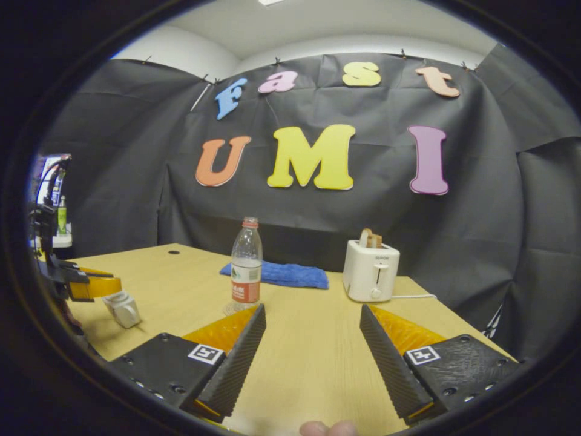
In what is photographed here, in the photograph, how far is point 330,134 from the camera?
0.786m

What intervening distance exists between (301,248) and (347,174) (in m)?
0.387

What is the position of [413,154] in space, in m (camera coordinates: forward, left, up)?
(0.638, -0.467, 0.296)

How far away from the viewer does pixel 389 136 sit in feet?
2.238

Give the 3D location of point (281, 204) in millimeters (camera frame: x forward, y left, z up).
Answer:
(848, 37, 67)

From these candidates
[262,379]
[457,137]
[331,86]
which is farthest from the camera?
[331,86]

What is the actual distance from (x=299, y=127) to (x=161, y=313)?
0.928 m

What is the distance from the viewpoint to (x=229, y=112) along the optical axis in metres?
0.962

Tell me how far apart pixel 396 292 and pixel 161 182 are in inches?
48.40

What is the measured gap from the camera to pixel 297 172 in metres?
0.834

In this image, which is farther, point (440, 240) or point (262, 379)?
point (440, 240)

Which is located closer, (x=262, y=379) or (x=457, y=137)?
(x=262, y=379)

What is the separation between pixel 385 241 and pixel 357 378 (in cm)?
59.6

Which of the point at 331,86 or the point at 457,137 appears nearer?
the point at 457,137

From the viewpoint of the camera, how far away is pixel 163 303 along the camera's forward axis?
34.1 centimetres

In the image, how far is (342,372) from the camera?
0.630ft

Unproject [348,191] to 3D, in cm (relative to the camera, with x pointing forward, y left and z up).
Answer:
(74.7, -22.4, 12.3)

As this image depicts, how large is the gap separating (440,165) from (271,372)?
87.0 centimetres

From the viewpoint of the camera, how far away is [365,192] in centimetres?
71.9

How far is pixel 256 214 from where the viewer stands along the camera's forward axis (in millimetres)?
875

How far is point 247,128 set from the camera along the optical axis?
3.073 ft

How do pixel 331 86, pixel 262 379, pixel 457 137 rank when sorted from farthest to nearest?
1. pixel 331 86
2. pixel 457 137
3. pixel 262 379

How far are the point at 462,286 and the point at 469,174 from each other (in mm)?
520
